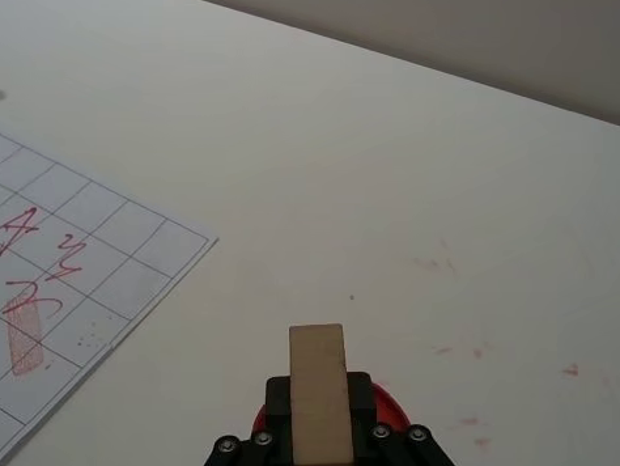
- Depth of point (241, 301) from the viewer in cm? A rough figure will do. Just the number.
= 25
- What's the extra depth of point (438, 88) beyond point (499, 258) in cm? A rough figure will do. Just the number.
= 10
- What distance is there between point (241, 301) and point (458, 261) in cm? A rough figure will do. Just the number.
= 12
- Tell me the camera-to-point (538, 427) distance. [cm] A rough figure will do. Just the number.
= 22
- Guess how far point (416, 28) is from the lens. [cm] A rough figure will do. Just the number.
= 39
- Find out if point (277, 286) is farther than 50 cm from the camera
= no
